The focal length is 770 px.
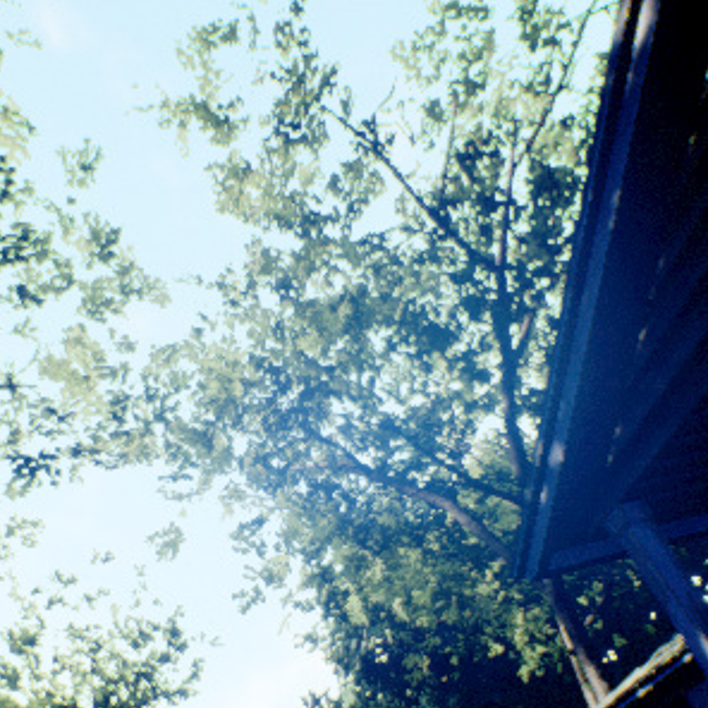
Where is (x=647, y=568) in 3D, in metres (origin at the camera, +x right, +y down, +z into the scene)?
(2.06, 1.55, 5.48)

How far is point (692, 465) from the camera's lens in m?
5.62

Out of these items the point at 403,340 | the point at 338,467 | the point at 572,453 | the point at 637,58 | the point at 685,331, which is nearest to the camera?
the point at 637,58

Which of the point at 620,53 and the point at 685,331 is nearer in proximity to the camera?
the point at 620,53

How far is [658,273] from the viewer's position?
5.17 m

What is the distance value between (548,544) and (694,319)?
73.5 inches

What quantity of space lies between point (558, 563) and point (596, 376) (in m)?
1.54

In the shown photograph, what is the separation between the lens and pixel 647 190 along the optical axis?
4905 millimetres

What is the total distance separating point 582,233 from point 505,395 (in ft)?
56.7

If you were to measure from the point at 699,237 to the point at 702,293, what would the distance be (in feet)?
1.03

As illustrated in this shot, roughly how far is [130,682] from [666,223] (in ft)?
161

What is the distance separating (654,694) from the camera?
1257 centimetres

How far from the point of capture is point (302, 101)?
18.5 m

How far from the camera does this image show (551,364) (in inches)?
206

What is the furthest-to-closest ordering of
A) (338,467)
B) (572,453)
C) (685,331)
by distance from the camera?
(338,467) → (572,453) → (685,331)

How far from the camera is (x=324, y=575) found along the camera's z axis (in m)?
25.1

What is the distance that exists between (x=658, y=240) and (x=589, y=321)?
2.11ft

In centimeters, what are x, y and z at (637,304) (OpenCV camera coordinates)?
(178, -26, 525)

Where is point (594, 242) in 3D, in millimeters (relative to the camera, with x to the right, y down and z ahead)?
(1394, -605, 4893)

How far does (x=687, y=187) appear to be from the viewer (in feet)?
16.1

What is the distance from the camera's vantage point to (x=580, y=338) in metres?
5.09

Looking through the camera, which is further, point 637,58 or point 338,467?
point 338,467
